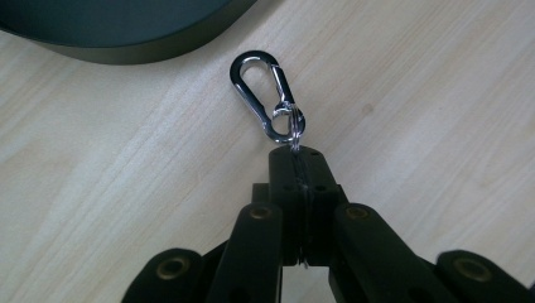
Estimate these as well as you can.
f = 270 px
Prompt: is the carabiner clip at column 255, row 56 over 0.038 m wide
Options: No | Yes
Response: No

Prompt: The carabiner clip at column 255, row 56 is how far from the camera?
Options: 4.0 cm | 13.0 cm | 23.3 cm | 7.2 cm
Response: 13.0 cm

